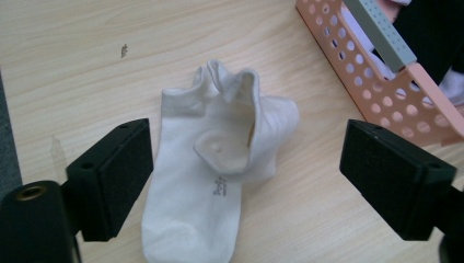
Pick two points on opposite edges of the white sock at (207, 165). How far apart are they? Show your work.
True size ≈ 10.2 cm
Opposite edges: (157, 157), (271, 175)
Apparent size = √((271 - 157)² + (175 - 157)²) = 115 px
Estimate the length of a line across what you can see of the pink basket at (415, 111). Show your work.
True size ≈ 17.9 cm
Opposite edges: (304, 20), (454, 141)
Apparent size = √((454 - 304)² + (141 - 20)²) = 193 px
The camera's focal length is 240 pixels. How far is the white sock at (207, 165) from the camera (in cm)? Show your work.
Distance from the camera = focal length × true size / apparent size = 240 × 10.2 / 115 = 21.3 cm
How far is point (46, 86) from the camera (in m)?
0.220
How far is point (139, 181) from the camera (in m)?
0.089
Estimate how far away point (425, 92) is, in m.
0.157
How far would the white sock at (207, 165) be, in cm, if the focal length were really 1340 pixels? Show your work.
Distance from the camera = focal length × true size / apparent size = 1340 × 10.2 / 115 = 118.9 cm
